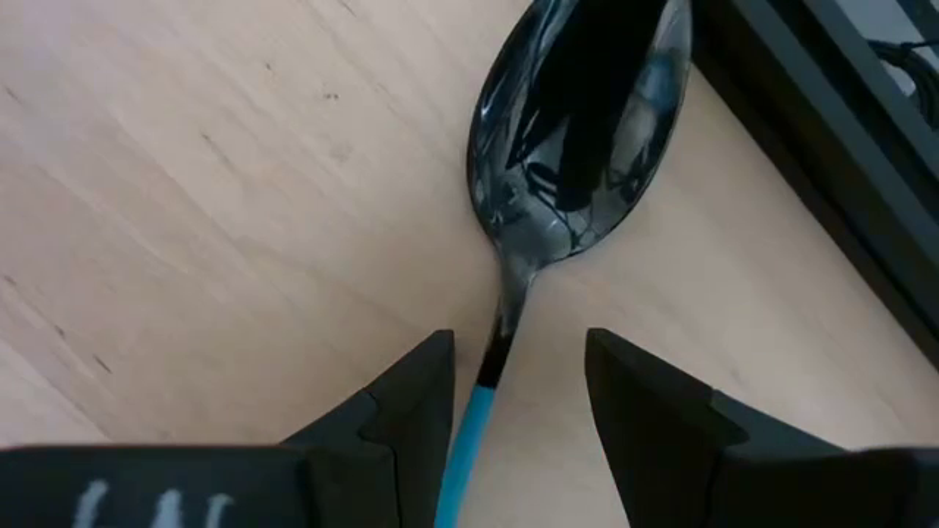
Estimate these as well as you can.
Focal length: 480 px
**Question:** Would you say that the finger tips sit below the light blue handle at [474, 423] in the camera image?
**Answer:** no

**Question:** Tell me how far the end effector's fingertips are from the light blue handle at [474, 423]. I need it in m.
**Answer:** 0.021 m

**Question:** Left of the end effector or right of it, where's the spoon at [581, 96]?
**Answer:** right

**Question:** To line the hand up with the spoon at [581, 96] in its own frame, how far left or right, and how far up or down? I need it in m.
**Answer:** right: 0.013 m / up: 0.054 m

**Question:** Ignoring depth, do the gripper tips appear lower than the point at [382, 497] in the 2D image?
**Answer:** no

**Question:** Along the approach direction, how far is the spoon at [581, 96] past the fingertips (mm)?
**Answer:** 13 mm

